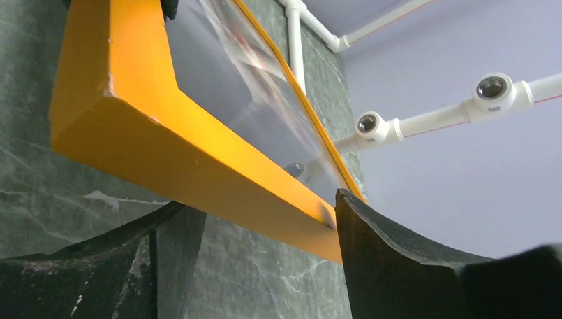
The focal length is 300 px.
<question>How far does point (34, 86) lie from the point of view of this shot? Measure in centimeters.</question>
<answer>26.1 cm</answer>
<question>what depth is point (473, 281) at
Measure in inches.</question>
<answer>1.8 in</answer>
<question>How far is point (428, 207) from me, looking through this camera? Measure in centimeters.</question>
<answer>64.9 cm</answer>
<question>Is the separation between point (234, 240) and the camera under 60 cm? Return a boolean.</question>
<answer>true</answer>
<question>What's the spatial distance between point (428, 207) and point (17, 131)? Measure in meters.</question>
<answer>0.681 m</answer>
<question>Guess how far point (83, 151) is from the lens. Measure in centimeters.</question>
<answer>6.4 cm</answer>
